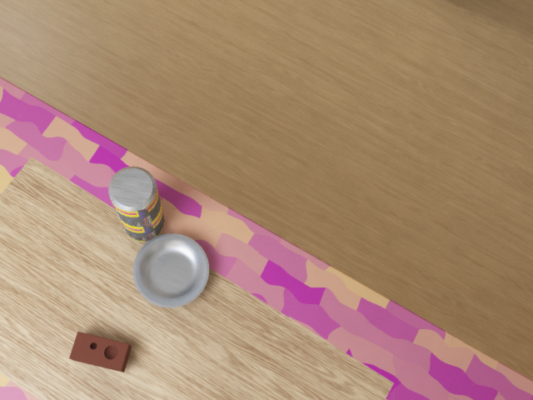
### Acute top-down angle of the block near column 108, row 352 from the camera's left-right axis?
About 13°.

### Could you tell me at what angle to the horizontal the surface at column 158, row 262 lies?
About 1°.

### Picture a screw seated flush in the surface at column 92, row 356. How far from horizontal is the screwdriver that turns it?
About 90°.

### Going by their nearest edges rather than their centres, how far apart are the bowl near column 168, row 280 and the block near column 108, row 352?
About 5.5 centimeters.

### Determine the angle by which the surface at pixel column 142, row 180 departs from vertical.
About 90°.

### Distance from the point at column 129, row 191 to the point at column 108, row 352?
About 20.0 centimeters.

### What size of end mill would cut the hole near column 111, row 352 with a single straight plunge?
About 1.6 centimeters.

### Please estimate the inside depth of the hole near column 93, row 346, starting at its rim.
About 0.8 centimeters.

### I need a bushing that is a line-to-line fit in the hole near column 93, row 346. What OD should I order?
About 0.8 centimeters.

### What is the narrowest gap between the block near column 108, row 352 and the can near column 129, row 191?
About 12.8 centimeters.

